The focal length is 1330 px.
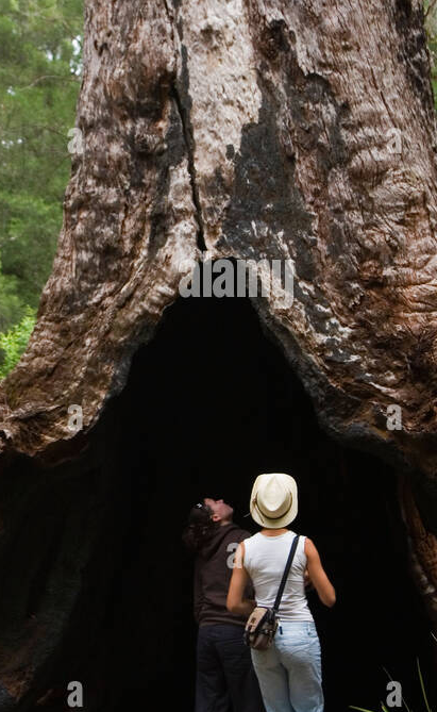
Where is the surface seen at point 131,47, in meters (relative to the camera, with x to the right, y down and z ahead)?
(-0.50, -1.77, 7.64)

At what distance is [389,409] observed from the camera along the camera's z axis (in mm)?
6734

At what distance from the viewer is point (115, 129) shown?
24.9ft

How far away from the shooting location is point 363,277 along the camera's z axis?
23.3 ft

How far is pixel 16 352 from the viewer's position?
17148 millimetres

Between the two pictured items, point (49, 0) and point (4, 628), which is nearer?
point (4, 628)

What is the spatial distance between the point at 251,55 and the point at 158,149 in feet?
2.40

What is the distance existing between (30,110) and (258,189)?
52.9ft

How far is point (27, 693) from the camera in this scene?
7.55 metres

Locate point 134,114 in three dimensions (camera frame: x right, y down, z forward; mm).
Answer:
(-475, -1367, 7524)

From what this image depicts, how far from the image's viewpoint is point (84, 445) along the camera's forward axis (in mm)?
7189

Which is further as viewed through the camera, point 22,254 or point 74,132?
point 22,254

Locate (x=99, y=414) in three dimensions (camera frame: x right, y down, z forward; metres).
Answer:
(-0.63, 0.31, 7.11)

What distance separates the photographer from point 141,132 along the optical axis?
7.48 meters

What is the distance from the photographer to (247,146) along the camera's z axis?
7.28 meters

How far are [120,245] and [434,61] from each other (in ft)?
19.7

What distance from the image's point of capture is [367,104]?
7510 millimetres

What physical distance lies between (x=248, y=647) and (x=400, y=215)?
2511 millimetres

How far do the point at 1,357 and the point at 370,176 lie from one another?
1773 cm

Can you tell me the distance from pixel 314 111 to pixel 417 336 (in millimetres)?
1479
